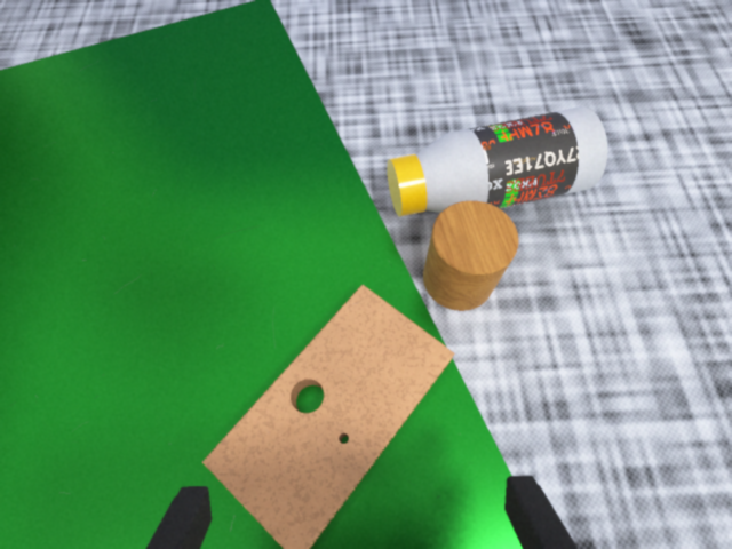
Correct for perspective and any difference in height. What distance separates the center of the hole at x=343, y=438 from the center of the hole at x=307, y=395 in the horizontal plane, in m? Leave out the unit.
0.024
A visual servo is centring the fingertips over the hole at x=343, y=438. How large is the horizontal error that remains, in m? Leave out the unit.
0.022
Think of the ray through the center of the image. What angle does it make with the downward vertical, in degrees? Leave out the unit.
25
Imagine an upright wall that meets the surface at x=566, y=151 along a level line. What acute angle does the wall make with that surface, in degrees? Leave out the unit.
55
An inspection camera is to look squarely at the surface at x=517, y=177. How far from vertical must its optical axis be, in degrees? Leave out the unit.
55
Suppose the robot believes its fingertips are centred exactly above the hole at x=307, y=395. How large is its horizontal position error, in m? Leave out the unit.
0.045
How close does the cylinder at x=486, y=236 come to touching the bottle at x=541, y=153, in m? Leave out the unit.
0.009
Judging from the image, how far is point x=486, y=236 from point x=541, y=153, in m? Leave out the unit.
0.057
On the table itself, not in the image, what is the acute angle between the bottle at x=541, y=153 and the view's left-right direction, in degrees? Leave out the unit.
13
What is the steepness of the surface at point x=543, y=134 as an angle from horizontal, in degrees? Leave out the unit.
6
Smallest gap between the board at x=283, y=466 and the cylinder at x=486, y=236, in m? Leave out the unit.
0.020
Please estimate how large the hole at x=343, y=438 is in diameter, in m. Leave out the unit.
0.004
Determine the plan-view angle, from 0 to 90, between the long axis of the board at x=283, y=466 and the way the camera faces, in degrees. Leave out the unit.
43
